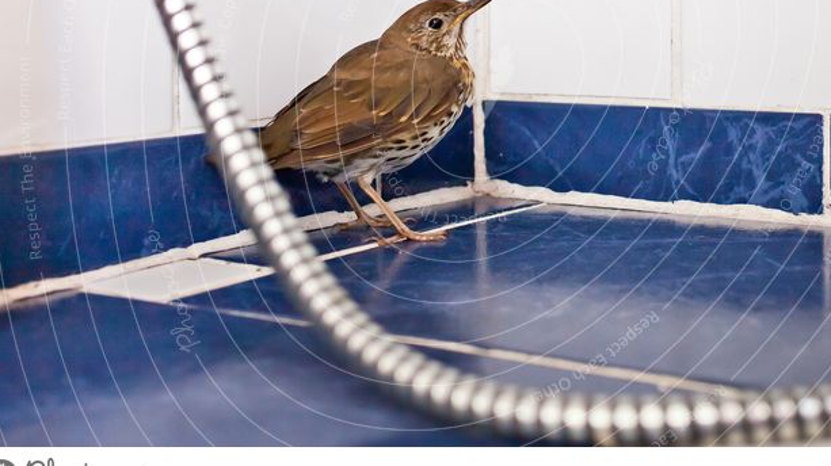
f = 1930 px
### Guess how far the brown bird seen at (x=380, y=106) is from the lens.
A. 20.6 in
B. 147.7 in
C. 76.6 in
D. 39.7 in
D. 39.7 in

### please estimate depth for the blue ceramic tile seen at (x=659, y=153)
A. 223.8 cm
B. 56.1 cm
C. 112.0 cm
C. 112.0 cm

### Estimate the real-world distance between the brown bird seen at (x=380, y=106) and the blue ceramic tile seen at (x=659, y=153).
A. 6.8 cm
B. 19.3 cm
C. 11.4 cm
B. 19.3 cm

